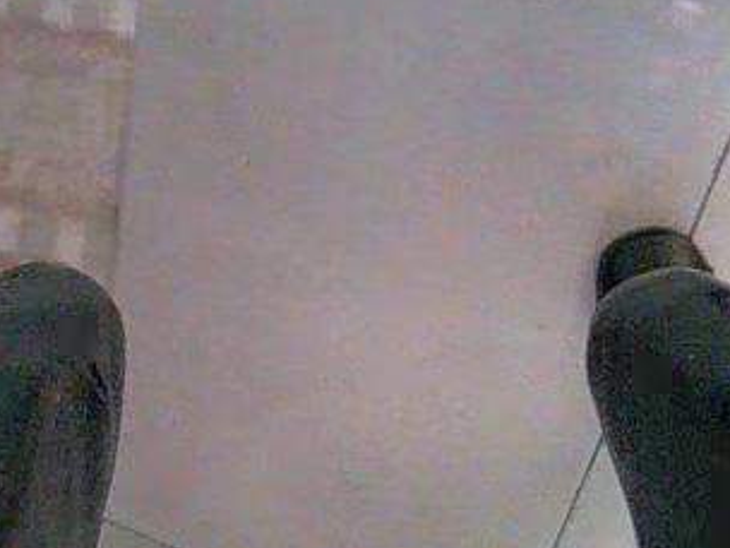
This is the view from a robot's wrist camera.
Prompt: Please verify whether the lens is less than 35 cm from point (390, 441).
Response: no

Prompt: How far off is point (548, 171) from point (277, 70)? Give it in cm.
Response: It's about 18.3 cm.

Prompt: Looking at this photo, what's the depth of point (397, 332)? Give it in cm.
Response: Somewhere near 64.2 cm.

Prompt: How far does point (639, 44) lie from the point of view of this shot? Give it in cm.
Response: It's about 59.0 cm away.

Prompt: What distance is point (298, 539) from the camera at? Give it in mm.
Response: Around 679 mm.

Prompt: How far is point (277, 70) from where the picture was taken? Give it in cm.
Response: About 63.0 cm from the camera.

